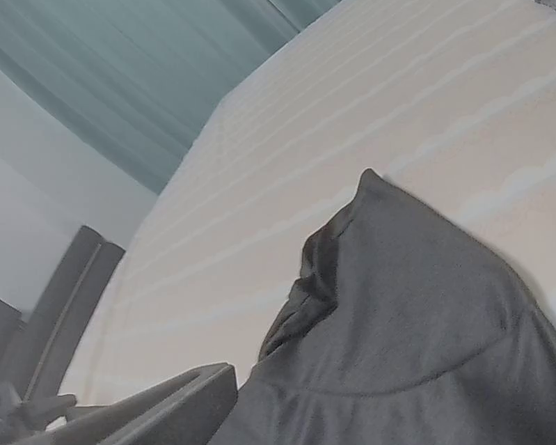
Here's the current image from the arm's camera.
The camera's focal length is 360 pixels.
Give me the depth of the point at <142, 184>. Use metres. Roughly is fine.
That's 2.59m.
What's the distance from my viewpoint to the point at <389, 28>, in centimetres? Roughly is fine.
Close to 48cm.
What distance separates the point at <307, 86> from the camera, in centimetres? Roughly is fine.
Close to 61cm.
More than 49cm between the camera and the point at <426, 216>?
No
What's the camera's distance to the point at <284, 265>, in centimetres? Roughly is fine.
Roughly 32cm.
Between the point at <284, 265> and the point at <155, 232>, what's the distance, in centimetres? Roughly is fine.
My estimate is 60cm.
